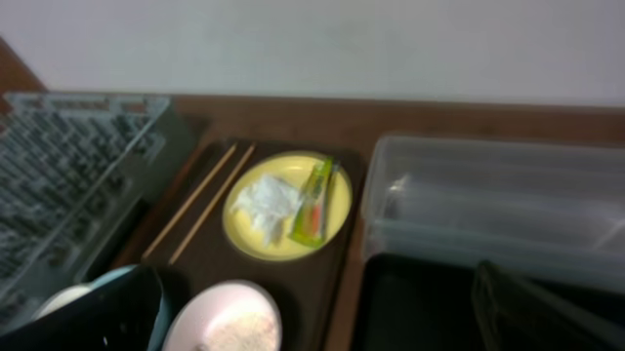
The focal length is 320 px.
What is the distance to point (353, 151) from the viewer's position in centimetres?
52.5

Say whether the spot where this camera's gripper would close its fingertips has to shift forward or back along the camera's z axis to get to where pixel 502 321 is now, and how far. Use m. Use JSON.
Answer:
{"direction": "back", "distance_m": 0.019}

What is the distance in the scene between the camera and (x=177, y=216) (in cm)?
49.9

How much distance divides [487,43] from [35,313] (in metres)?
0.704

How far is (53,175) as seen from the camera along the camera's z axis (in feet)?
2.038

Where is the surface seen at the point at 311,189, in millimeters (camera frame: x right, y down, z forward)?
(2, 22, 465)

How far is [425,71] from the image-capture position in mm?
532

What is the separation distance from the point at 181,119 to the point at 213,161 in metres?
0.103

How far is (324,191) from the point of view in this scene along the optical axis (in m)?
0.455

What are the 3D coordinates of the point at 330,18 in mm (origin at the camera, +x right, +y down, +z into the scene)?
(34, -256, 516)

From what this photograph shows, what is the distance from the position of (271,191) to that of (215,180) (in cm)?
13.7

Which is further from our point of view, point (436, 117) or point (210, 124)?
point (210, 124)

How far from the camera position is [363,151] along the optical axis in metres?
0.525

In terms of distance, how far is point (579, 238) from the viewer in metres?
0.364

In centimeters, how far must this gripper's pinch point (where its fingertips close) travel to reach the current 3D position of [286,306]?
30.8

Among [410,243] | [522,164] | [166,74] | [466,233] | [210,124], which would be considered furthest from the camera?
[166,74]

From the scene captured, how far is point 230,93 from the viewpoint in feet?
2.348

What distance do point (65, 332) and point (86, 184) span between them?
64.1cm

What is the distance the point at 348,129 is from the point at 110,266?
0.434m

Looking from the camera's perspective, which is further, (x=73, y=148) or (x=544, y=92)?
(x=73, y=148)

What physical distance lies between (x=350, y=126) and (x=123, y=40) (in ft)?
1.791

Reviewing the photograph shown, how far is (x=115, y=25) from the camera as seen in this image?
0.676m

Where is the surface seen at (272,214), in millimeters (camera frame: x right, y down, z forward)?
(-51, 55, 444)

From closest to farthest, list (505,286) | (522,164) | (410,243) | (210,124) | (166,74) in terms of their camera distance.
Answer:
(505,286)
(410,243)
(522,164)
(210,124)
(166,74)

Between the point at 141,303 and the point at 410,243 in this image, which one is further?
the point at 410,243

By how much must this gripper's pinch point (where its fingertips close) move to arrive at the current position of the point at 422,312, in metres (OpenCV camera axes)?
(0.123, 0.116, 0.250)

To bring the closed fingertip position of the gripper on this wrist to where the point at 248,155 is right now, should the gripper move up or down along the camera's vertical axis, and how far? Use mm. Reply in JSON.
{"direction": "up", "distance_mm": 68}
